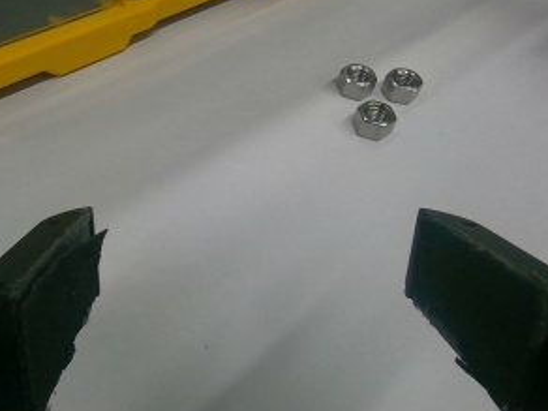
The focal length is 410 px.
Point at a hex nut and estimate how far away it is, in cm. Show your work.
Location: (400, 87)
Endpoints: (389, 73), (413, 97)
Size in pixels = √((413 − 389)² + (97 − 73)²) = 34 px
Actual size ≈ 2.2 cm
Distance = focal length × actual size ÷ size in pixels = 410 × 2.2 ÷ 34 = 26.5 cm
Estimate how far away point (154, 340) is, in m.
0.17
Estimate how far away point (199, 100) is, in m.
0.26
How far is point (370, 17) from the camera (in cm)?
32.1
